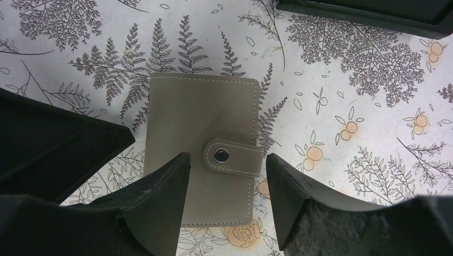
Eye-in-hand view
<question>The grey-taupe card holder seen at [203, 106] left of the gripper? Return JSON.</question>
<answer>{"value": true}</answer>
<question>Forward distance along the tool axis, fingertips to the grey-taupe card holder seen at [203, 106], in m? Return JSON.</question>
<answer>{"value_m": 0.028}</answer>
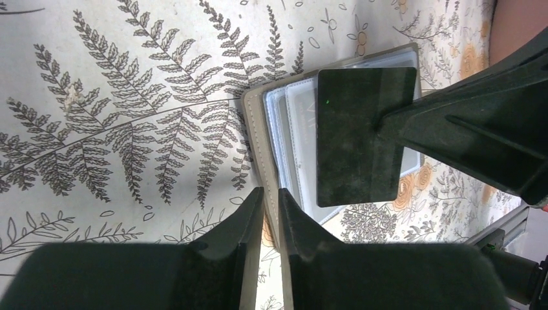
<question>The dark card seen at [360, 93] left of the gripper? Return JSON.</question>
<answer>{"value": false}</answer>
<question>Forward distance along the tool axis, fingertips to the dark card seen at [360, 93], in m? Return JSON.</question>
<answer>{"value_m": 0.048}</answer>
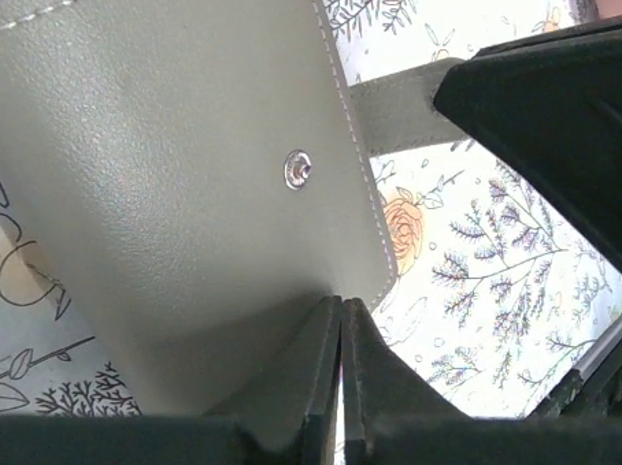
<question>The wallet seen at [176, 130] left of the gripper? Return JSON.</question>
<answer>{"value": true}</answer>
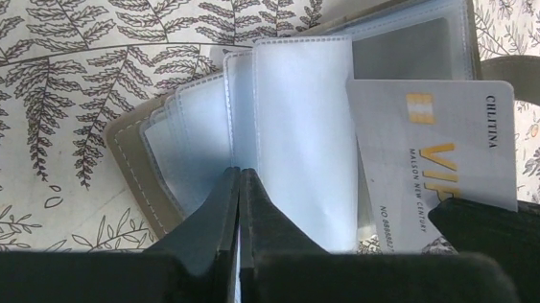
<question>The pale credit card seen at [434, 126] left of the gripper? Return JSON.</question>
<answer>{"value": false}</answer>
